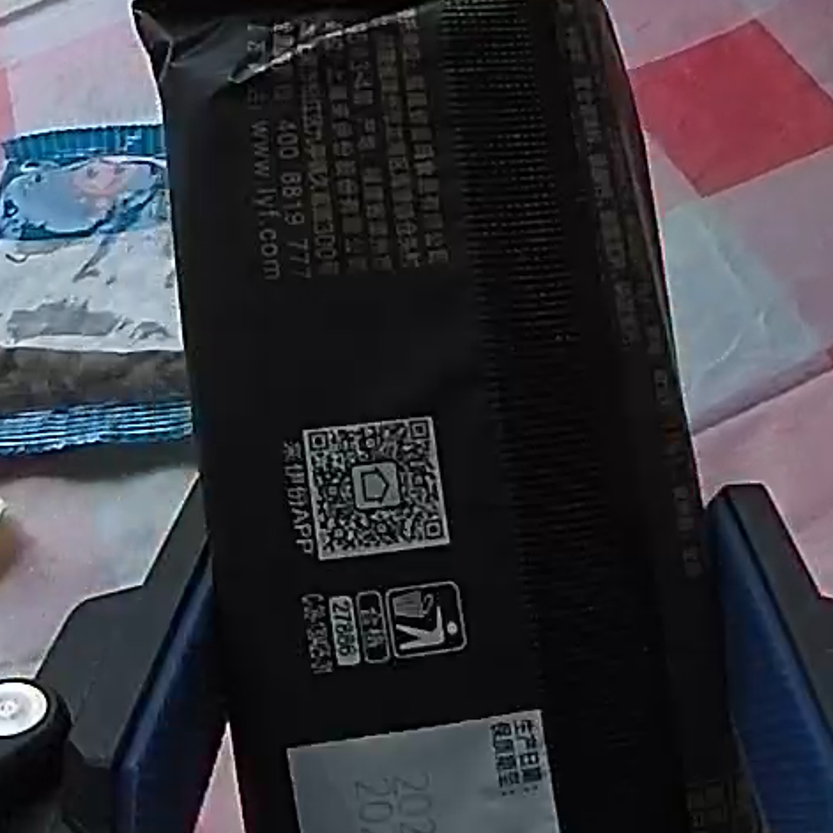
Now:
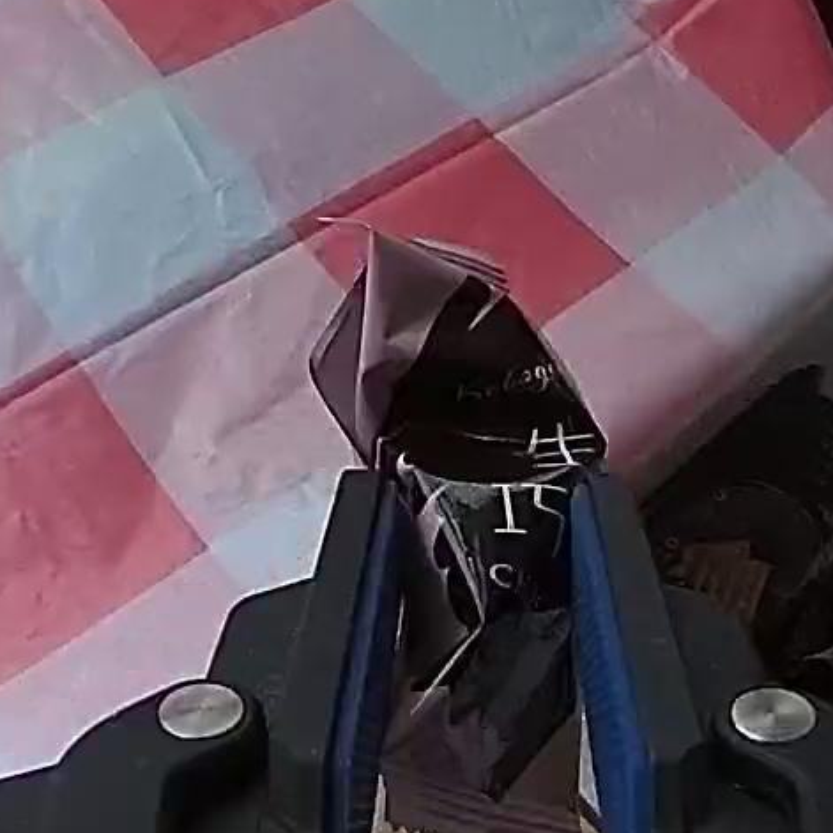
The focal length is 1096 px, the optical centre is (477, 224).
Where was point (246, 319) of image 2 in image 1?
[792, 434]
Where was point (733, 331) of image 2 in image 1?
out of view
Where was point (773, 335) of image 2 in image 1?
out of view
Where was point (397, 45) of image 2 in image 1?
out of view
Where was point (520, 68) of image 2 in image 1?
out of view
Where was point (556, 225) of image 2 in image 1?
out of view
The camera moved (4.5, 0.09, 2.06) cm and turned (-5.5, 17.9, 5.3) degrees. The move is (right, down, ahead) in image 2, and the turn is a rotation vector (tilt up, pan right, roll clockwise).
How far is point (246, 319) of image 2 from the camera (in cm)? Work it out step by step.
In image 1: (792, 434)
Lens distortion: too large to triangulate
Estimated depth ≈ 22.7 cm
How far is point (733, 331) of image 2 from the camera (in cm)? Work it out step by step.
In image 1: out of view, so can't triangulate
Estimated depth ≈ 23.8 cm
